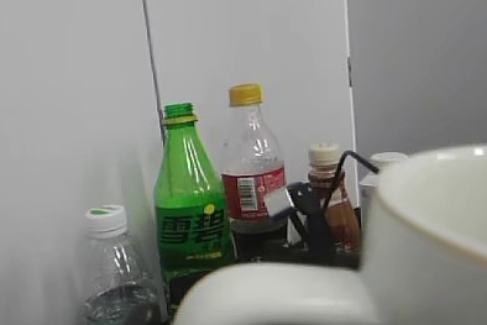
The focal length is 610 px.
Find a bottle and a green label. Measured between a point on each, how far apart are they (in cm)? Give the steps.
Bottle: at (252, 171), depth ≈ 57.1 cm
Green label: at (194, 240), depth ≈ 50.4 cm
Difference across the image ≈ 8.3 cm
Depth difference = 57.1 - 50.4 = 6.7 cm
Straight-line distance = sqrt(difference across the image^2 + depth difference^2) = sqrt(8.3^2 + 6.7^2) = 10.7 cm
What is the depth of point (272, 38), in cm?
73.2
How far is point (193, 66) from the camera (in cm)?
64.1
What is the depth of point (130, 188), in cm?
59.5
